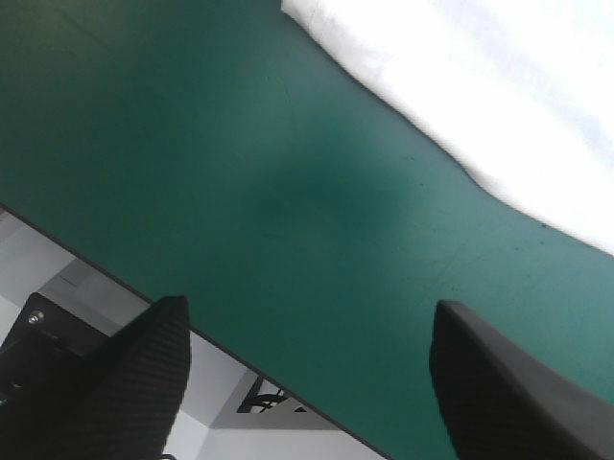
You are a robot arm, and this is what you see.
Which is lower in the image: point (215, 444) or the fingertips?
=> Point (215, 444)
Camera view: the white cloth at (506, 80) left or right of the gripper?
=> Right
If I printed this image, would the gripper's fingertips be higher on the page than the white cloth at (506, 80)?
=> No
